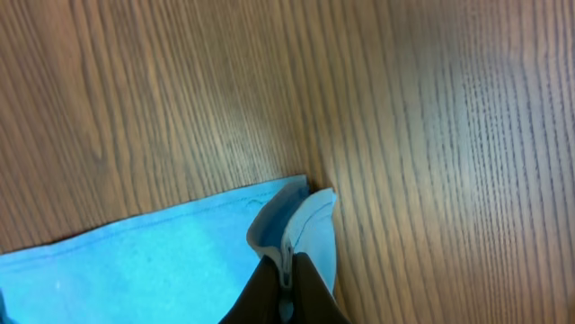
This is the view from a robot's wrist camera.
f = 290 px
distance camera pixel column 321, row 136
Close to 21.6 cm.
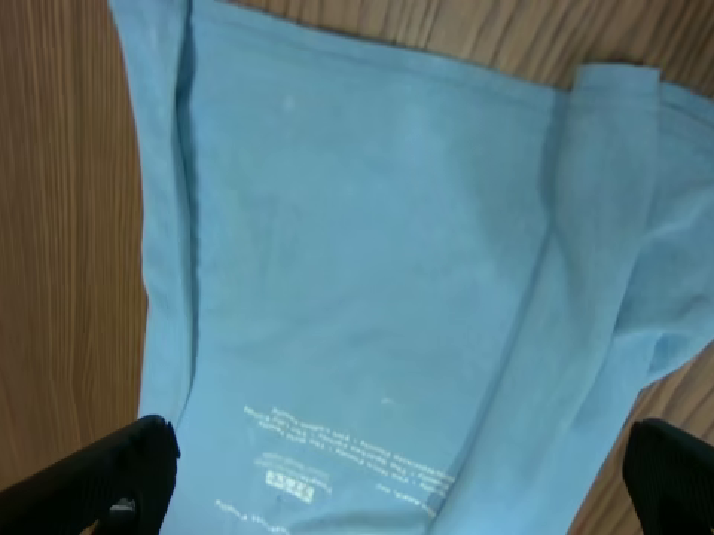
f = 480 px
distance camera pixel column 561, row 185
Close to 21.6 cm.
